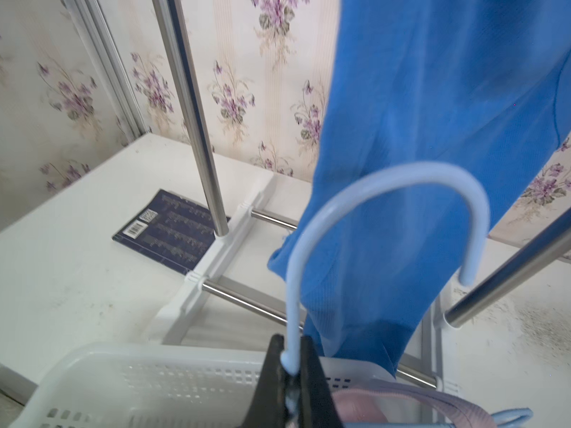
estimated depth of pixel (557, 348) = 36.5 cm
camera range to pixel (54, 263) = 42.6 cm
more distant: pixel (513, 221) or pixel (344, 136) = pixel (513, 221)
d(pixel (54, 263), pixel (52, 75)) = 38.7 cm
